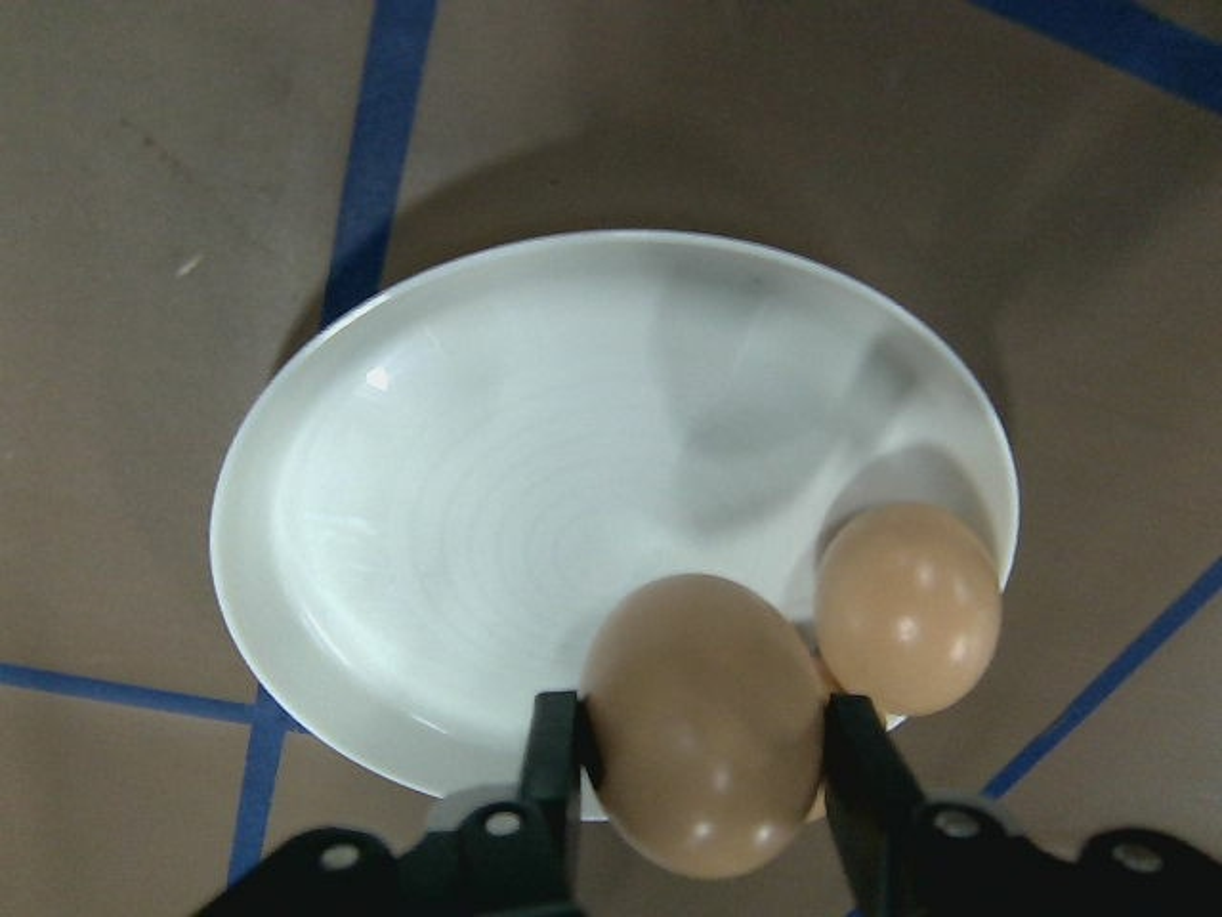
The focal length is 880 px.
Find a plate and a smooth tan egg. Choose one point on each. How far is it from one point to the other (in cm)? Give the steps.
Plate: at (562, 421), depth ≈ 19.6 cm
Smooth tan egg: at (909, 593), depth ≈ 19.3 cm
Gap across the image ≈ 8.5 cm
Depth gap = 19.6 − 19.3 = 0.3 cm
Distance = √(gap across the image² + depth gap²) = √(8.5² + 0.3²) = 8.5 cm
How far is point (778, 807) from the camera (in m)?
0.134
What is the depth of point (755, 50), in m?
0.154
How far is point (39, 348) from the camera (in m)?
0.182
